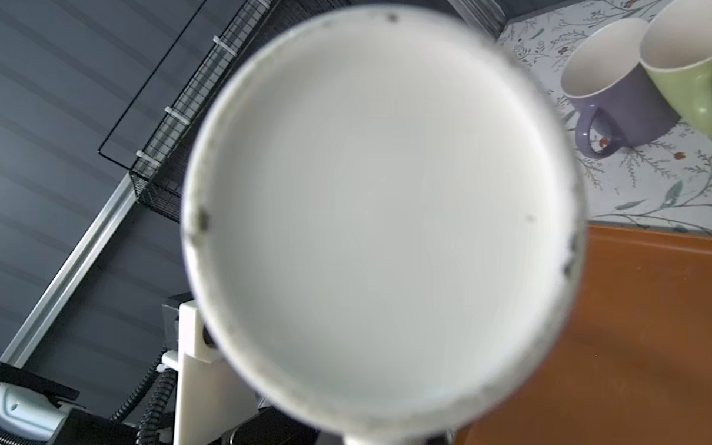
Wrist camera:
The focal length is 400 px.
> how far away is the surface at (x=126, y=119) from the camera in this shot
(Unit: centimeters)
61.2 centimeters.
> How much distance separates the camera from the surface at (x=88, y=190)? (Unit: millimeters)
618 millimeters.
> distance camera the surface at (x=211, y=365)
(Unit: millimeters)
235 millimeters.
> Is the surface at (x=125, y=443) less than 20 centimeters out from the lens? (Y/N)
N.
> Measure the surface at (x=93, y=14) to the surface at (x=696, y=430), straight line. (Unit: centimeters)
78.3 centimeters.
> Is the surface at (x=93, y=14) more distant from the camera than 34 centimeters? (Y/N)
Y.
